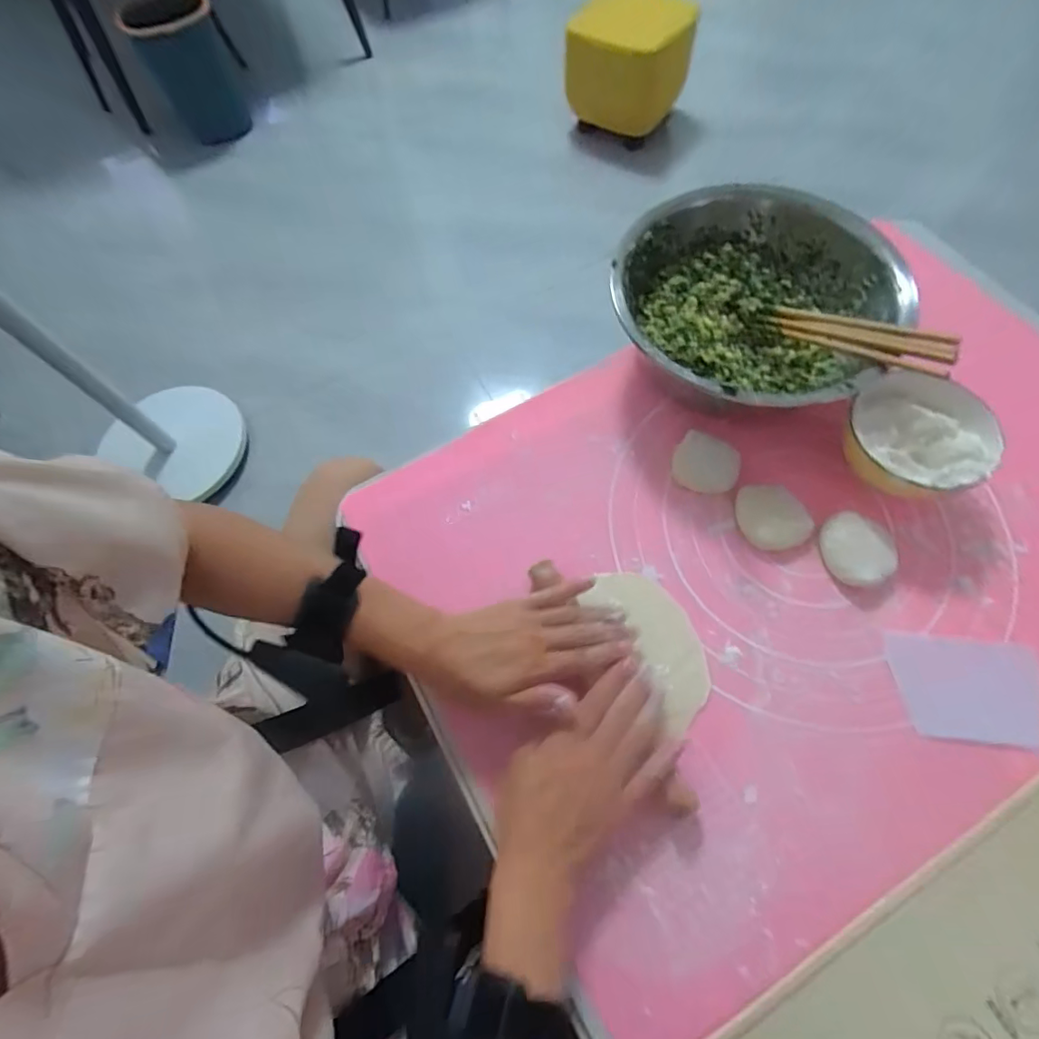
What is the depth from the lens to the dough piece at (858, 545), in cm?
45.0
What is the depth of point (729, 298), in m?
0.45
